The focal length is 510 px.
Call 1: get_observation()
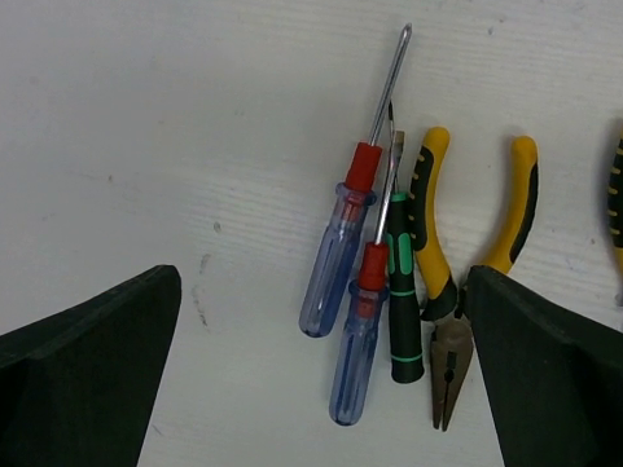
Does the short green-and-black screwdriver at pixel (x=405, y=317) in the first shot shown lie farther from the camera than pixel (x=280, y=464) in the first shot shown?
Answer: no
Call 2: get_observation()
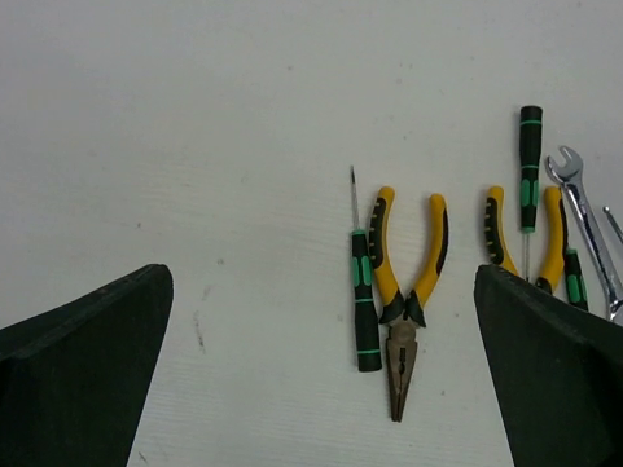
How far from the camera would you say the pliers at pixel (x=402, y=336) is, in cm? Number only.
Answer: 34.3
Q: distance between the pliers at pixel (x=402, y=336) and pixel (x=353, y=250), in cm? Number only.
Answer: 6.7
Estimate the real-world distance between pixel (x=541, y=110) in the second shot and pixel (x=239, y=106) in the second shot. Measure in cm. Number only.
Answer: 22.6
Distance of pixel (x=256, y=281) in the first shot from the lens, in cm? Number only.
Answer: 26.8
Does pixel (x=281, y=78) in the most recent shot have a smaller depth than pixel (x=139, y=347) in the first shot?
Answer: no
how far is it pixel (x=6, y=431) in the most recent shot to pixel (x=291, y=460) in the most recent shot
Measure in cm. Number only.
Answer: 28.4
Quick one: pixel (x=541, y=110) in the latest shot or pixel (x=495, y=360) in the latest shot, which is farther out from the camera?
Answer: pixel (x=541, y=110) in the latest shot
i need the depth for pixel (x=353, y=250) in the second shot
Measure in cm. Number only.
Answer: 35.3
